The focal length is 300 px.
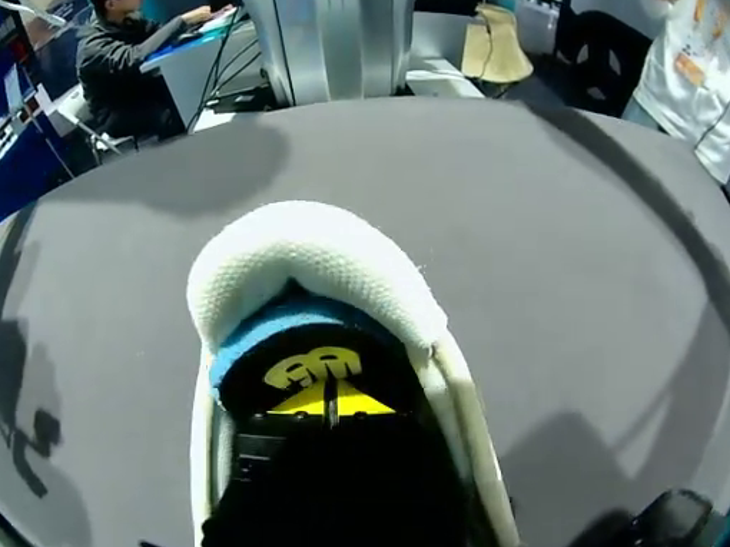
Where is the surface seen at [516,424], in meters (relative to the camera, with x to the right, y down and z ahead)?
(0.082, 0.080, 0.133)

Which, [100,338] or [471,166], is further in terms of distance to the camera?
[471,166]

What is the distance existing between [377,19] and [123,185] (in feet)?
1.692

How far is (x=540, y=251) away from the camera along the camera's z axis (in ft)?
0.618

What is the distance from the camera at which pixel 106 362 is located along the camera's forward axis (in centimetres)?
14.6

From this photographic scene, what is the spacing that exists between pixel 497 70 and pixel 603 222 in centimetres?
145.7

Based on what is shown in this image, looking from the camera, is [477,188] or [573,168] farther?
[573,168]

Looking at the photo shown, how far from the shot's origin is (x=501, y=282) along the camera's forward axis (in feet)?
0.580

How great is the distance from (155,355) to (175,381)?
0.080ft

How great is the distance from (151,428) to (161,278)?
105mm

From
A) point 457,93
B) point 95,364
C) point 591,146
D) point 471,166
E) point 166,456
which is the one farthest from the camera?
point 457,93

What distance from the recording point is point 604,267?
182 millimetres

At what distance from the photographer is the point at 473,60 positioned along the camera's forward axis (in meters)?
1.154

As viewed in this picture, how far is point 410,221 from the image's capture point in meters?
0.201

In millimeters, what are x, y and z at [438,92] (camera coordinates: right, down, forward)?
(210, -495, 710)

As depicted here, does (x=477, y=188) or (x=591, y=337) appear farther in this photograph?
(x=477, y=188)

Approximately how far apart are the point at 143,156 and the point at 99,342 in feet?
0.737

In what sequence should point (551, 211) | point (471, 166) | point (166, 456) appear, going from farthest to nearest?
point (471, 166)
point (551, 211)
point (166, 456)

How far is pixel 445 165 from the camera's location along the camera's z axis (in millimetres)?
231

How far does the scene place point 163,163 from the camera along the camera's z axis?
0.249 meters

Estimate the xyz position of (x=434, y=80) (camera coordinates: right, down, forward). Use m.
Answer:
(0.215, -0.569, 0.753)

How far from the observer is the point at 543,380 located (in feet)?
0.473

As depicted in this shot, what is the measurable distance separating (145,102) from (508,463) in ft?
4.483
